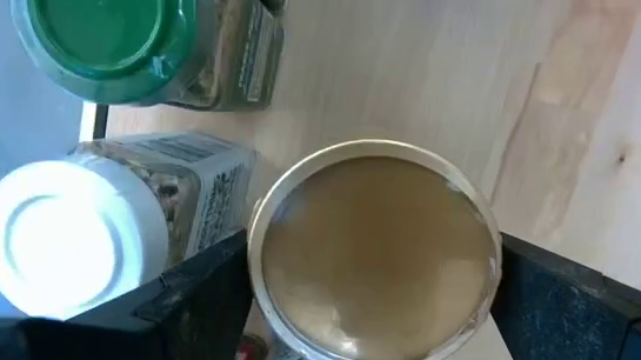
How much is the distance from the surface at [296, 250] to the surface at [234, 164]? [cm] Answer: 8 cm
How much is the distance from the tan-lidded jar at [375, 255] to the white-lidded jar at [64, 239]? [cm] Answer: 7 cm
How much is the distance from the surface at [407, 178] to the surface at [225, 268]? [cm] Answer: 4 cm
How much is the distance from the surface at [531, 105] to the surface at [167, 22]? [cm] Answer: 21 cm
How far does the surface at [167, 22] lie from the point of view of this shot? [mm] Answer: 83 mm
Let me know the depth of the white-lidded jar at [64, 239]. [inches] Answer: 4 in
